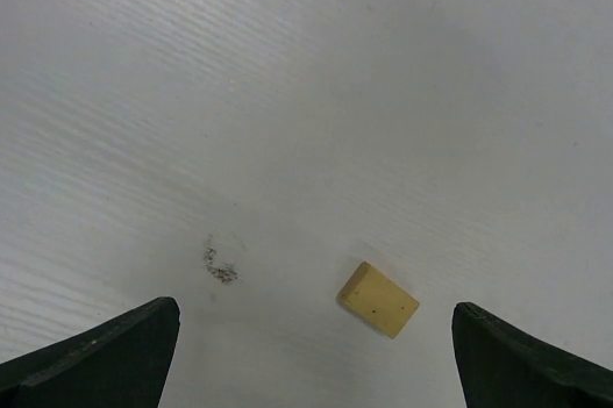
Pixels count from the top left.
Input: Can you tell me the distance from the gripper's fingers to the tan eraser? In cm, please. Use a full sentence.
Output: The gap from the gripper tips to the tan eraser is around 6.3 cm.
